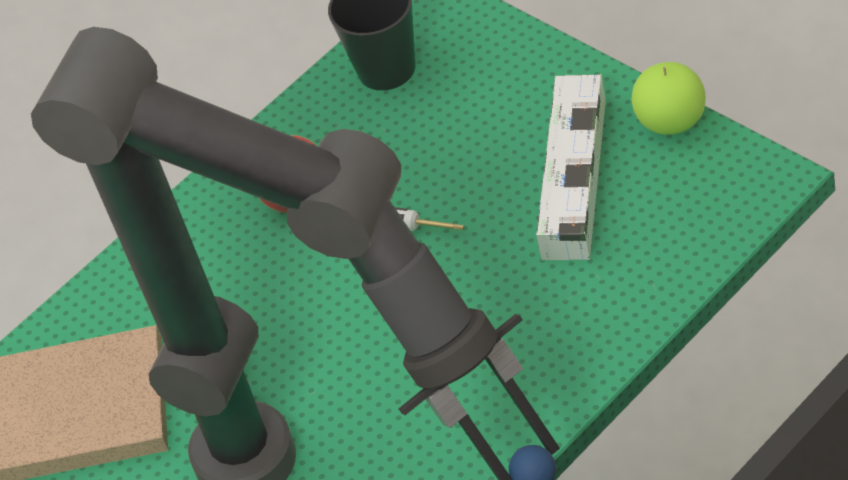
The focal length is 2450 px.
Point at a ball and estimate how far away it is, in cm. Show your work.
Pixel: (532, 464)
Edges: (509, 462), (555, 462)
Apparent size = 555 - 509 = 46 px
Real size ≈ 3.8 cm
Depth = focal length · real size / apparent size = 2450 · 3.8 / 46 = 202.4 cm
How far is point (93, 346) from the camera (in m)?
2.284
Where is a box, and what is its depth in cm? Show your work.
Pixel: (571, 168)
Edges: (545, 164), (598, 170)
Apparent size = √((598 - 545)² + (170 - 164)²) = 53 px
Real size ≈ 5.0 cm
Depth = focal length · real size / apparent size = 2450 · 5.0 / 53 = 231.1 cm
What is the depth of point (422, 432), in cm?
218.2
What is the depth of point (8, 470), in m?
2.212
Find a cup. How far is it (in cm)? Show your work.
Pixel: (376, 39)
Edges: (343, 46), (413, 42)
Apparent size = √((413 - 343)² + (46 - 42)²) = 70 px
Real size ≈ 7.0 cm
Depth = focal length · real size / apparent size = 2450 · 7.0 / 70 = 245.0 cm
